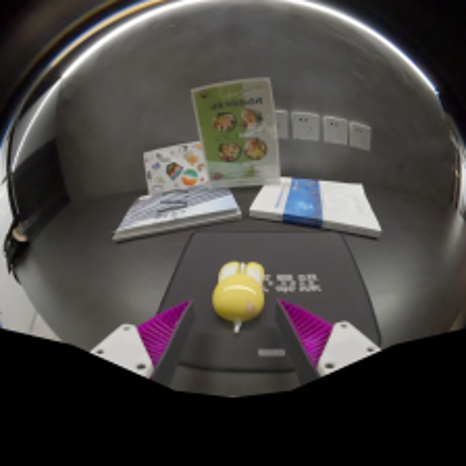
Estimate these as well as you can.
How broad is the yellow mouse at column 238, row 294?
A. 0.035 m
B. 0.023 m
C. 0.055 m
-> C.
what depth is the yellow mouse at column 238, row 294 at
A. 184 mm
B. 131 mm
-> A.
